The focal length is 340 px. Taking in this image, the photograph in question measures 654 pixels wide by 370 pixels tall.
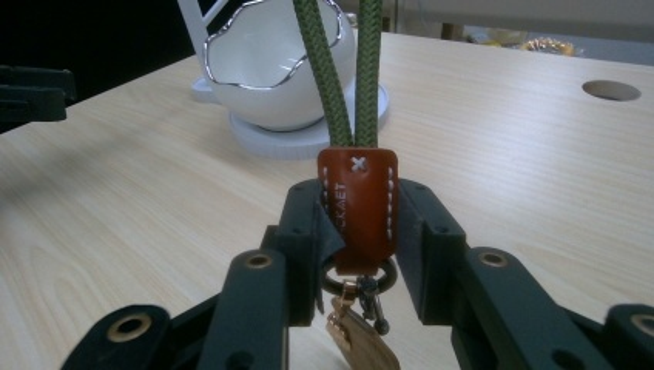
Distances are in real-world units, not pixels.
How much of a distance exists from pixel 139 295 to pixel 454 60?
1.437 feet

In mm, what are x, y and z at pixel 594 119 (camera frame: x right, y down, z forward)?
(251, -61, 311)

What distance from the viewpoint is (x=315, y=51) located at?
0.085 meters

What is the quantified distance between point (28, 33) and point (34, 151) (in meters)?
0.274

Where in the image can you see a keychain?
(358, 205)

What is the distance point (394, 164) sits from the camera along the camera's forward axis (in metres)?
0.084

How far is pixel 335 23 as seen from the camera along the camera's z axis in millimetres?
279

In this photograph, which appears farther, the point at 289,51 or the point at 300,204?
the point at 289,51

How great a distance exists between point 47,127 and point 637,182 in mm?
580

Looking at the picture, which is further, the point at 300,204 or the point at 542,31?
the point at 542,31

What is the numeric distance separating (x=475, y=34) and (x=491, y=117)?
2.187m

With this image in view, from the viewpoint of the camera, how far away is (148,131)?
14.39 inches

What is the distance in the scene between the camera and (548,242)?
21.1 cm

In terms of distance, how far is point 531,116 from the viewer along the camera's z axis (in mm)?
323

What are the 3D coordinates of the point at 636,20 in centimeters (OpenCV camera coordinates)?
(113.6, -60.2, 122.7)

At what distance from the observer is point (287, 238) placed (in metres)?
0.071

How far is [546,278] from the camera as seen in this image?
192 mm

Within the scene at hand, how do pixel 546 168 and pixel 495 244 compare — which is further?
pixel 546 168
